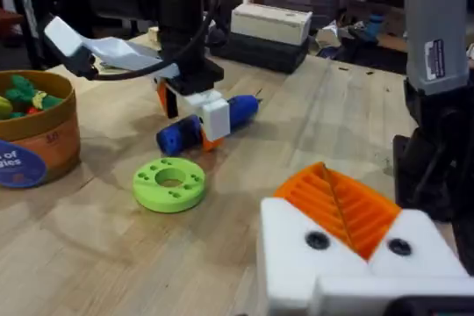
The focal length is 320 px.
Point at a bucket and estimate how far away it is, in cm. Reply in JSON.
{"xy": [23, 148], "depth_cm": 34.6}
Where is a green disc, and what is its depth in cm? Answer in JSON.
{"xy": [169, 180], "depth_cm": 41.7}
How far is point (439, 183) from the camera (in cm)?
44.0
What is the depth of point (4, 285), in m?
0.285
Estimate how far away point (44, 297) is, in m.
0.281
